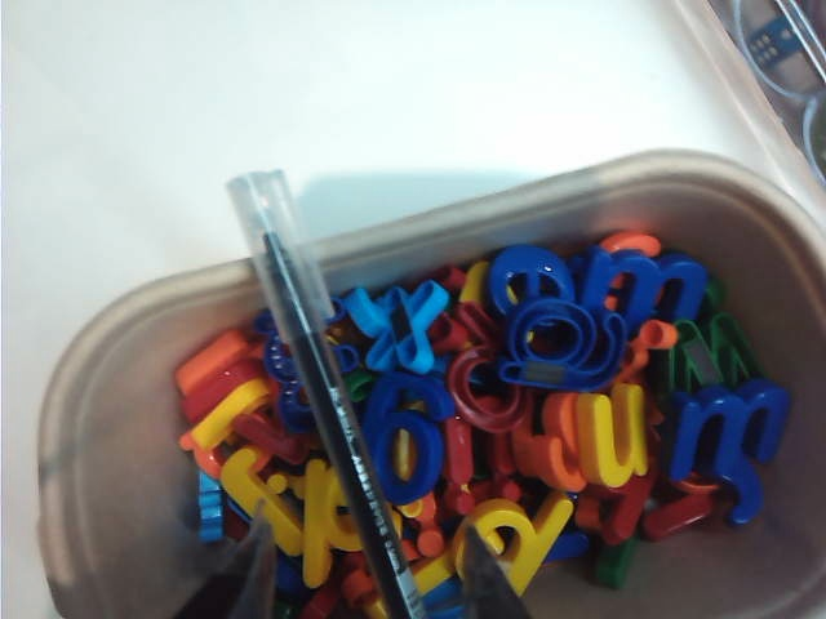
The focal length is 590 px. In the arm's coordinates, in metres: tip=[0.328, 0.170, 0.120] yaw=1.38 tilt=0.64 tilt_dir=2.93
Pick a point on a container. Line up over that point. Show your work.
Container: at (124, 555)
Where the gripper would land: (377, 496)
Error right in the picture ≈ -0.062 m
Error up in the picture ≈ -0.020 m
Picture right, in the arm's axes = (cos(yaw), sin(yaw)) = (cos(1.38), sin(1.38)) = (0.190, 0.982)
Picture up, in the arm's axes = (-sin(yaw), cos(yaw)) = (-0.982, 0.190)
Move = error right * picture right + error up * picture up = -0.062 * (0.190, 0.982) + (-0.020) * (-0.982, 0.190) = (0.008, -0.065) m
New position = tip + move = (0.328, 0.170) + (0.008, -0.065) = (0.336, 0.105) m
Distance to move = sqrt(0.008^2 + (-0.065)^2) = 0.065 m
Already lined up (within 0.02 m)? 0.065 >= 0.02, so no
